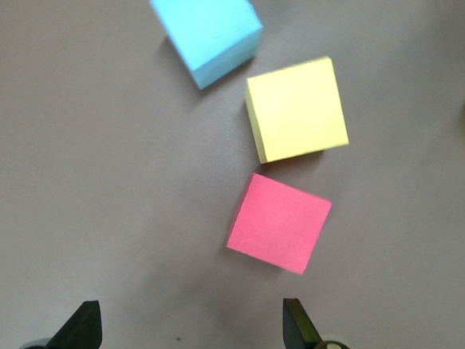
the yellow block located at column 296, row 108 lateral side: right
the yellow block located at column 296, row 108 z-depth: 22 cm
